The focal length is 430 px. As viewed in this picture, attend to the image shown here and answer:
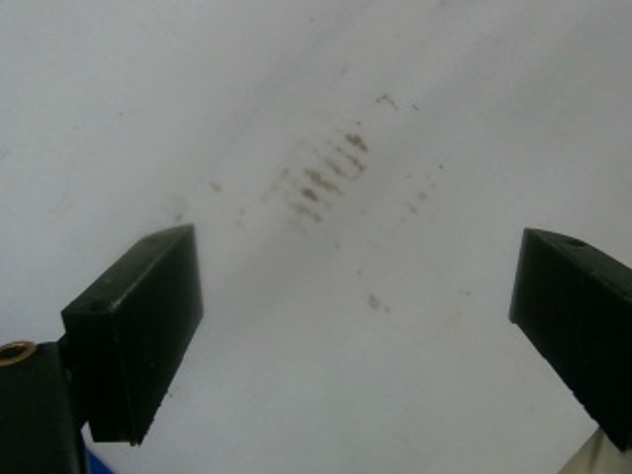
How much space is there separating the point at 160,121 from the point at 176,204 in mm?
55

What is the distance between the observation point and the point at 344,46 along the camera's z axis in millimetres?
276

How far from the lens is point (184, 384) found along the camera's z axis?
0.276 meters

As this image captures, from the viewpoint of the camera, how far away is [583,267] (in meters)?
0.080

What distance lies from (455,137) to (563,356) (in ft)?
0.695

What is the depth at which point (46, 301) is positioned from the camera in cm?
27.8

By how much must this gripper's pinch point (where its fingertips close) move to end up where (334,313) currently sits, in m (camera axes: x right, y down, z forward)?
(0.003, 0.041, 0.161)

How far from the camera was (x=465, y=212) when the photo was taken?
0.900 ft

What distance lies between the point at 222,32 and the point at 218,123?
2.35 inches

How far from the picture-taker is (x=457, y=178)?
27.5 centimetres

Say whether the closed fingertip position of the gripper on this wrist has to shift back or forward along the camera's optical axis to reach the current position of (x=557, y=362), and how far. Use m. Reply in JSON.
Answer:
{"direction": "back", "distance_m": 0.025}

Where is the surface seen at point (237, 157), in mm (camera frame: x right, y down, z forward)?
(-50, -52, 277)

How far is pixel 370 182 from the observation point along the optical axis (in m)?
0.275

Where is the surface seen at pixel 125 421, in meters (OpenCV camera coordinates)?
(-0.033, 0.032, 0.073)

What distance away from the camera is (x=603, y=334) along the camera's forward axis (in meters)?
0.076

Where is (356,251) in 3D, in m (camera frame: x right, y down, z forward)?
(0.026, 0.010, 0.275)

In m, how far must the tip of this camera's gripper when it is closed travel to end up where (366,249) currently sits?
0.163

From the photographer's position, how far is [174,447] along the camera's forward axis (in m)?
0.276

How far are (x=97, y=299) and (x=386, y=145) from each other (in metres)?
0.231

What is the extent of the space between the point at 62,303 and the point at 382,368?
212mm

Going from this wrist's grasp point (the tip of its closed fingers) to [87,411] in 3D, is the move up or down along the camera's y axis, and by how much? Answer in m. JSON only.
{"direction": "down", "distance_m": 0.022}

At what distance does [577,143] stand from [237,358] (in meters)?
0.258
